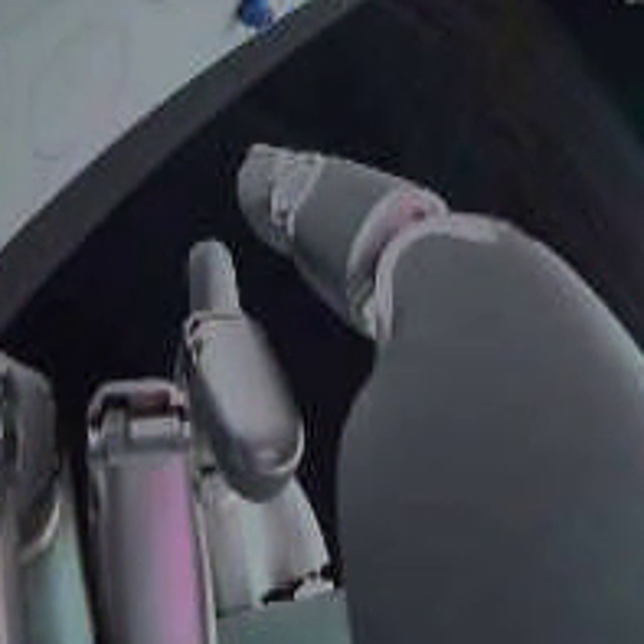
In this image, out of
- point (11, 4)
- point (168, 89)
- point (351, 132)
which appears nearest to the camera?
point (11, 4)

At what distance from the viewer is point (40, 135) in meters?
0.17

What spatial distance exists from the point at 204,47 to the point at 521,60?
1826 millimetres

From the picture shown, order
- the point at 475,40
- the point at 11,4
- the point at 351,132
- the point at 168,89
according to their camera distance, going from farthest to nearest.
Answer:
1. the point at 475,40
2. the point at 351,132
3. the point at 168,89
4. the point at 11,4

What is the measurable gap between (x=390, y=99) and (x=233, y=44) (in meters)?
0.90

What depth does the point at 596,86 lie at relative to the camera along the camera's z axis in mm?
2131

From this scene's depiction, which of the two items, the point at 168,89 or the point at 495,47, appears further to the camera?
the point at 495,47

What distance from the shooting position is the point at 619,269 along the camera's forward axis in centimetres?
149.4

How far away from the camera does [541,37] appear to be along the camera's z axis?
190.4 centimetres

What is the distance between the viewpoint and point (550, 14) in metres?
2.16

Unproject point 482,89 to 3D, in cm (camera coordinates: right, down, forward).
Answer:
(54.4, -64.0, 138.1)

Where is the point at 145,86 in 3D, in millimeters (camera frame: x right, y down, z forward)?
(-103, -110, 234)

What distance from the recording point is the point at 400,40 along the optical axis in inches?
48.70

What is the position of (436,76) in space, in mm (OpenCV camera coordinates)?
(349, -607, 1260)

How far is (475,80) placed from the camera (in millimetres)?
1377

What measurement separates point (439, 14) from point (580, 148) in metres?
0.78

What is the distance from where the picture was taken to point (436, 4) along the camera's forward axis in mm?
1446

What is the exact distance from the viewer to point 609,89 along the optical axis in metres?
2.24

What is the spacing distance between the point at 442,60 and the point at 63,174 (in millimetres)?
1373

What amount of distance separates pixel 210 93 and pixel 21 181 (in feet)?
0.67

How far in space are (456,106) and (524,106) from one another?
0.45 meters

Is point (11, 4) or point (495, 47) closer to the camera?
point (11, 4)
